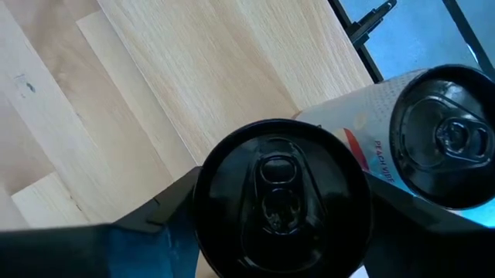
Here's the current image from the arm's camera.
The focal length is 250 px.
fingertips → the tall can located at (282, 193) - 1in
